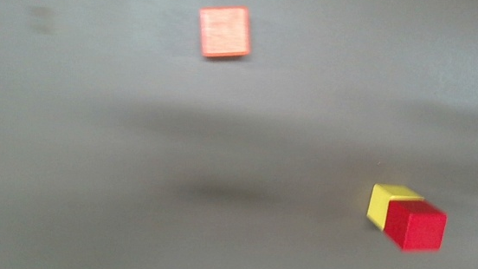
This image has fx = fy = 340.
Operator: Which way would you flick the red block at (416, 225), right or left from the camera's view, to widen its gap to the orange cube at (223, 25)?
Robot: Right
Operator: In this photo, which edge of the orange cube at (223, 25) faces toward the red block at (416, 225): left or right?
Robot: Right
